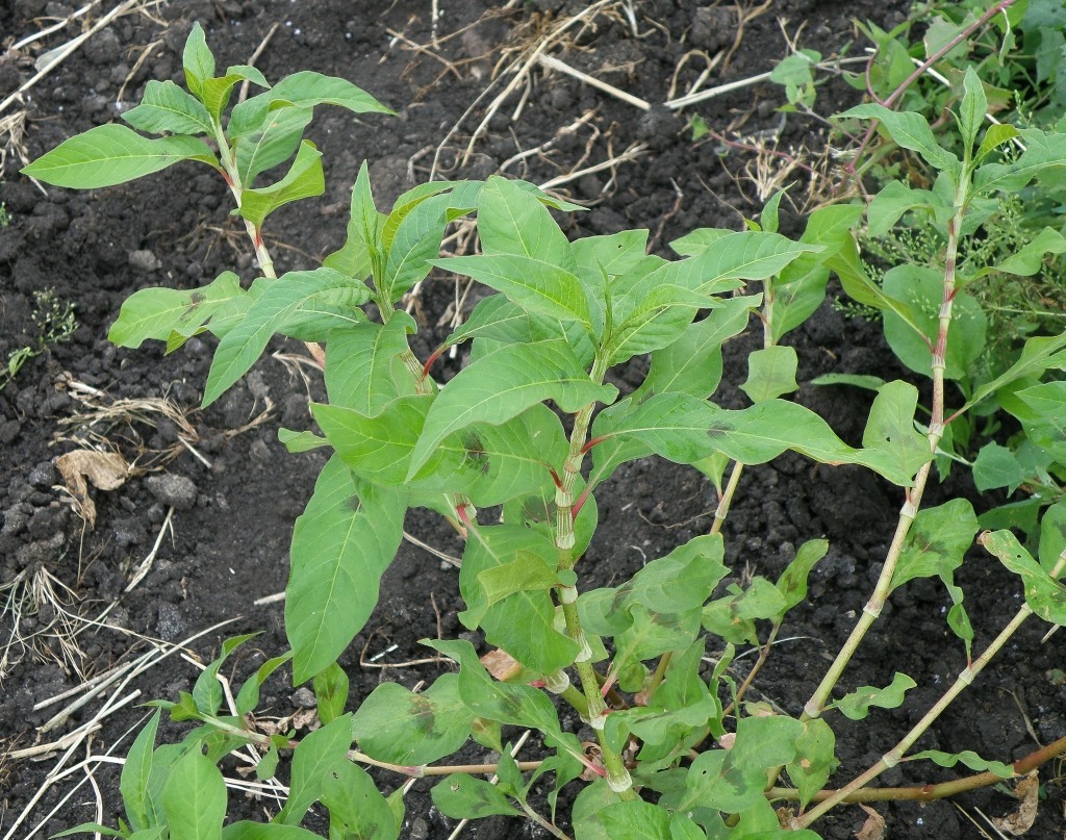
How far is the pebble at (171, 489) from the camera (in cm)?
299.6
